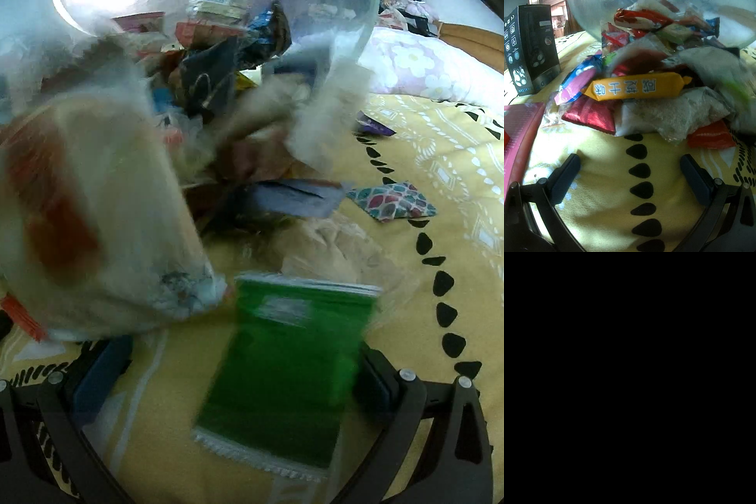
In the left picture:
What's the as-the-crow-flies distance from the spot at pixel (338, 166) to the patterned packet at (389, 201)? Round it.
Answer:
5 cm
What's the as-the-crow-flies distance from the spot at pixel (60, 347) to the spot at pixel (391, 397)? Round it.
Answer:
15 cm
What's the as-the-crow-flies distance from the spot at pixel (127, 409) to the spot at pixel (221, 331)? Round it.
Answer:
6 cm
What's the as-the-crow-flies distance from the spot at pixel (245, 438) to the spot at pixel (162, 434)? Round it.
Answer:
3 cm
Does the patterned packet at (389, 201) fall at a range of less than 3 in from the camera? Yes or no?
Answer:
no
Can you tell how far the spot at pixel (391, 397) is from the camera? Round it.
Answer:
6 cm
